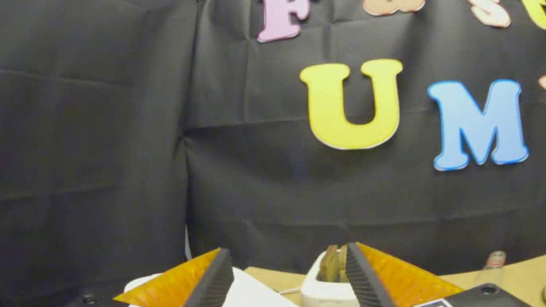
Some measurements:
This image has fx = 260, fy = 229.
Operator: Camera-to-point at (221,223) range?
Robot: The point at (221,223) sits about 31.8 in away.
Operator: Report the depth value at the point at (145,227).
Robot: 26.0 in or so.
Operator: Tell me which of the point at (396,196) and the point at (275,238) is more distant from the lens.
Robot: The point at (275,238), by depth.
